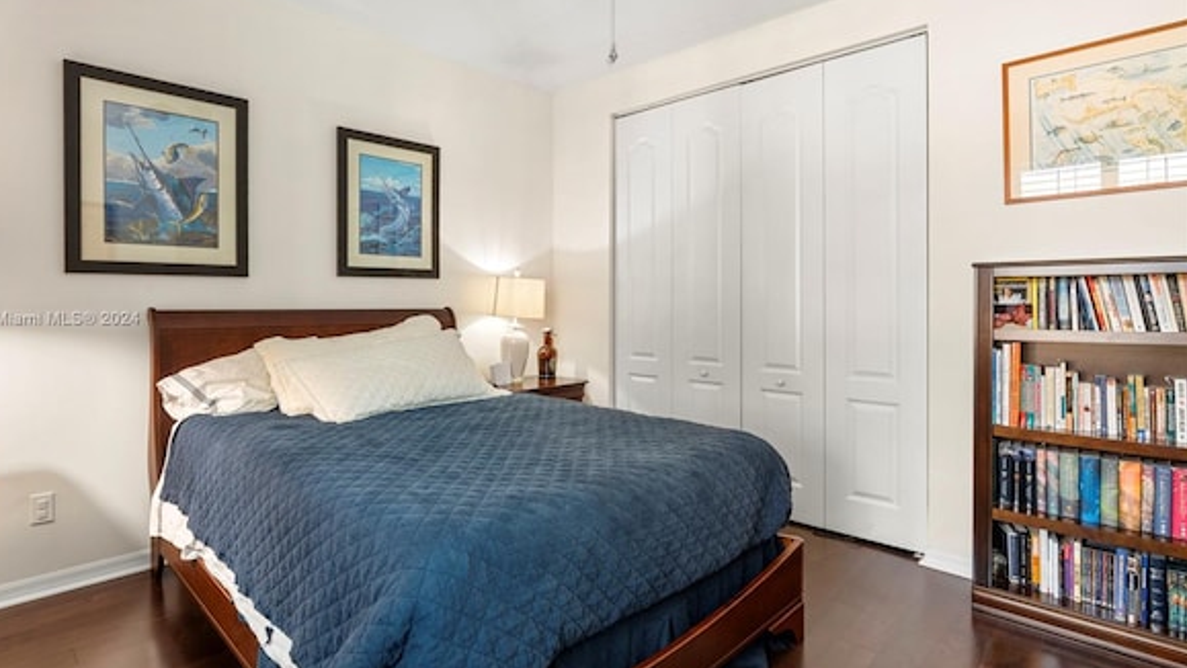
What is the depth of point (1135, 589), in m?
2.092
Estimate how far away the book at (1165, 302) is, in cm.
207.6
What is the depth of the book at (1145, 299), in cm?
210.5
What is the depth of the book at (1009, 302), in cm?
241.0
